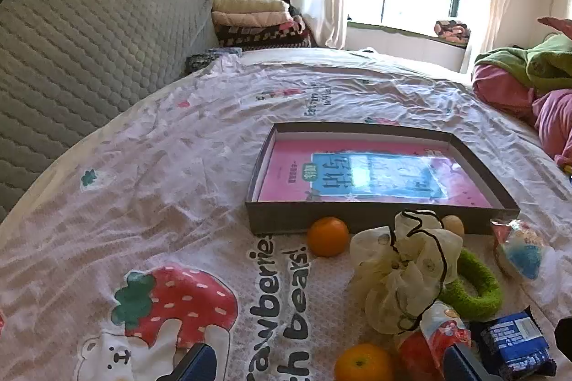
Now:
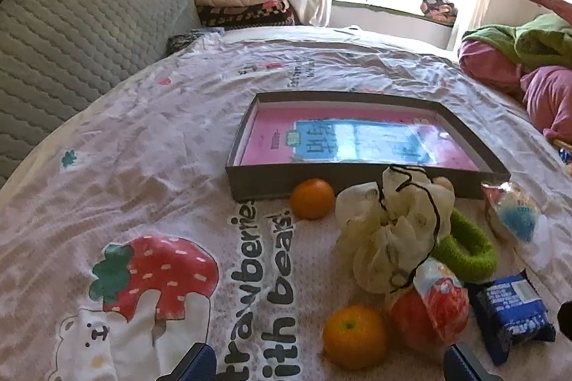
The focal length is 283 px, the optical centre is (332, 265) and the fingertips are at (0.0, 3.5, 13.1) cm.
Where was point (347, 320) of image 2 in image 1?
[358, 358]
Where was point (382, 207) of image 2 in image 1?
[394, 250]
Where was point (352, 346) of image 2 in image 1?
out of view
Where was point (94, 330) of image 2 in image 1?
[116, 354]
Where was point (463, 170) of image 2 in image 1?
[473, 207]
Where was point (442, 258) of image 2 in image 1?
[449, 301]
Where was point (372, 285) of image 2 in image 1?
[382, 325]
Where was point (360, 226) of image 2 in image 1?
[372, 268]
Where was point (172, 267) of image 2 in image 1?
[193, 299]
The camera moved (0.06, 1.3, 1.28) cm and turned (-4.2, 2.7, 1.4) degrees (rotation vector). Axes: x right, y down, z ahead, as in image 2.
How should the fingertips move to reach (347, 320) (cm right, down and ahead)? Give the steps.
Same point in image 1: (358, 358)
Lens distortion: too large to triangulate
Depth by eye ~ 16.4 cm
Right of the camera = (x - centre x) * depth / focal length = (347 - 332) * 16.4 / 283 = 0.9 cm
Down from the camera = (y - centre y) * depth / focal length = (320 - 265) * 16.4 / 283 = 3.2 cm
Offset = (right, down, depth) - fingertips = (0.9, 3.2, 16.4) - (0.0, 3.5, 13.1) = (0.9, -0.3, 3.3) cm
Would the fingertips close on that exact spot? no
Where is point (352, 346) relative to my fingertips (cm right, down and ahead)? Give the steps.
Same point in image 1: out of view, so can't triangulate
Depth by eye ~ 15.7 cm
Right of the camera = (x - centre x) * depth / focal length = (352 - 332) * 15.7 / 283 = 1.1 cm
Down from the camera = (y - centre y) * depth / focal length = (346 - 265) * 15.7 / 283 = 4.5 cm
Offset = (right, down, depth) - fingertips = (1.1, 4.5, 15.7) - (0.0, 3.5, 13.1) = (1.1, 1.0, 2.6) cm
Would the fingertips close on that exact spot? no
